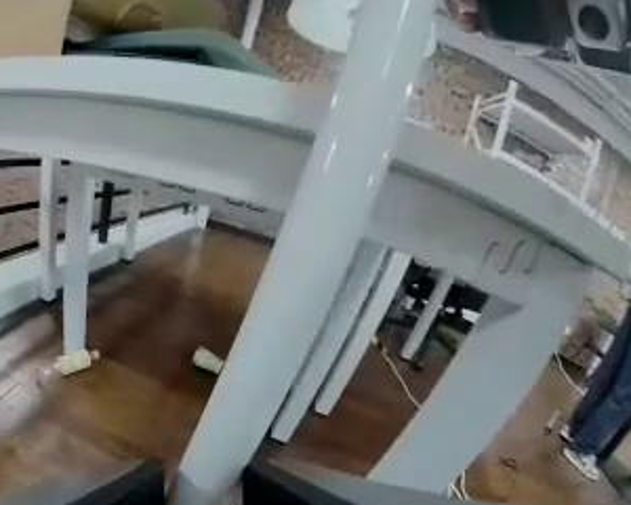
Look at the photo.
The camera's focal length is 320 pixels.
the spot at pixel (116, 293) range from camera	4.2 feet
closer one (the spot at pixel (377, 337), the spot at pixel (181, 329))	the spot at pixel (181, 329)
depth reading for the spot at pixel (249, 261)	8.2 feet
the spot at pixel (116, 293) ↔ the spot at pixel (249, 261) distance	4.2 feet
